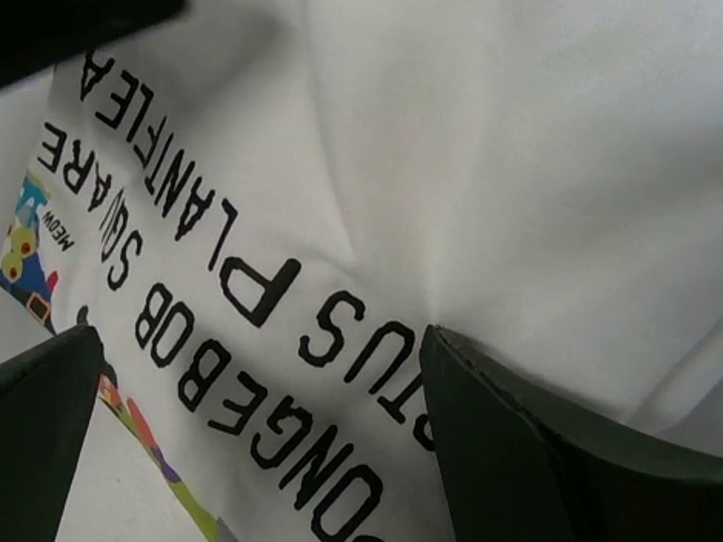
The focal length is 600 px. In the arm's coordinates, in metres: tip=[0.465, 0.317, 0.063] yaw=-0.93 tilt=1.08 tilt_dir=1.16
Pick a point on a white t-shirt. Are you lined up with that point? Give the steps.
White t-shirt: at (482, 116)
Where the gripper would land if lowered vertically: (299, 334)
Gap right in the picture: about 0.042 m
Gap up in the picture: about 0.055 m
Picture right, in the arm's axes = (cos(yaw), sin(yaw)) = (cos(-0.93), sin(-0.93)) = (0.598, -0.802)
Picture up, in the arm's axes = (-sin(yaw), cos(yaw)) = (0.802, 0.598)
Move = gap right * picture right + gap up * picture up = 0.042 * (0.598, -0.802) + 0.055 * (0.802, 0.598) = (0.069, -0.001) m
Target = tip + move = (0.465, 0.317) + (0.069, -0.001) = (0.534, 0.316) m
Length of the move = sqrt(0.069^2 + (-0.001)^2) = 0.069 m
Lined up (within 0.02 m)? 0.069 >= 0.02, so no
